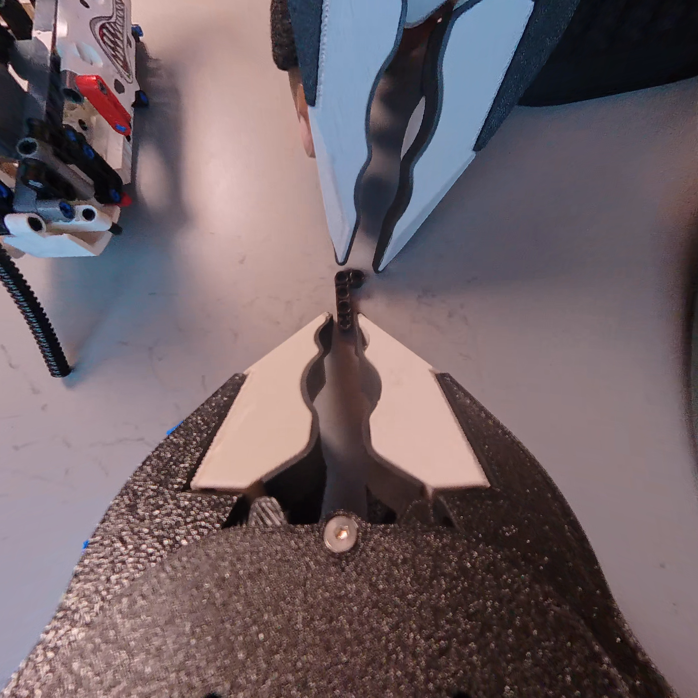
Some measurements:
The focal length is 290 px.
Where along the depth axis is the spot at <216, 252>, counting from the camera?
It's about 15.9 centimetres away.
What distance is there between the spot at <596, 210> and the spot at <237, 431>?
Looks like 22.0 centimetres.
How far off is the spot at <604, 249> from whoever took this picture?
About 16.6 centimetres from the camera.
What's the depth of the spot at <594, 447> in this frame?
14.8 centimetres, roughly.
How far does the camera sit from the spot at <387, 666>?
3.9 centimetres.
